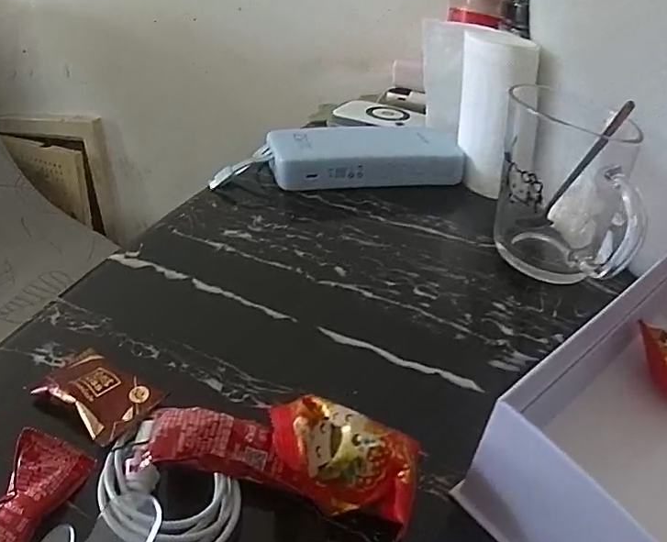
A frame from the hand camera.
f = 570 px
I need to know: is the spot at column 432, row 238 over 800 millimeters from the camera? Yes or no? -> no
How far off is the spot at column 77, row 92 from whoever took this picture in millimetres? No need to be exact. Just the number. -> 849
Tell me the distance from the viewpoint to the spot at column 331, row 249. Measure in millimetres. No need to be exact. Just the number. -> 366
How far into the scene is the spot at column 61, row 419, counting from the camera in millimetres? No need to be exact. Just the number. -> 238
